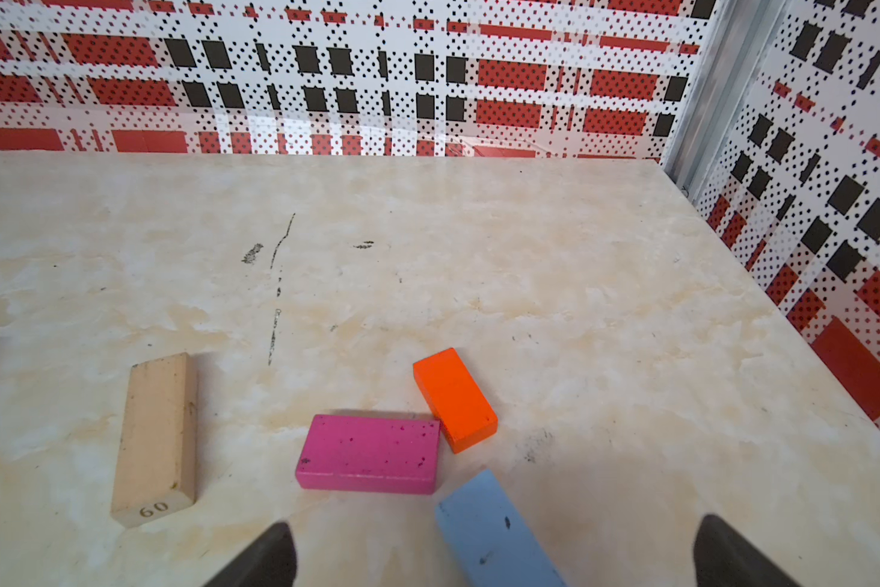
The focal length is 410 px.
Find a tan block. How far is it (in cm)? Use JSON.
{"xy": [156, 439], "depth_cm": 17.9}
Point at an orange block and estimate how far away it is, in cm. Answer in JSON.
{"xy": [454, 398], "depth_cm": 20.9}
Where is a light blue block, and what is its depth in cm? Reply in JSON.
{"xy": [505, 564], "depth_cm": 15.8}
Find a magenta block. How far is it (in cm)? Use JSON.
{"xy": [369, 453], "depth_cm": 18.4}
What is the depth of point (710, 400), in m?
0.238
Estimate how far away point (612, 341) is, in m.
0.264
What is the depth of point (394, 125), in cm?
43.2
